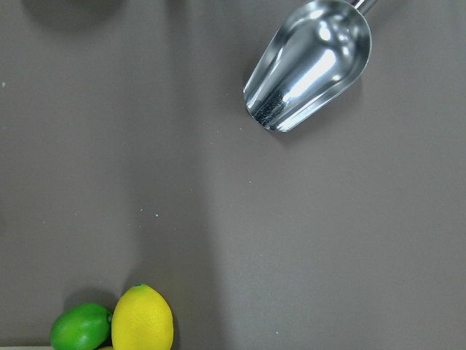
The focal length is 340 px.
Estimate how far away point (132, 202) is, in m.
0.403
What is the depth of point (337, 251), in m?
0.390
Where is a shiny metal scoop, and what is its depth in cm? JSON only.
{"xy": [316, 55], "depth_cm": 36.0}
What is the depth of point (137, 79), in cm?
39.8
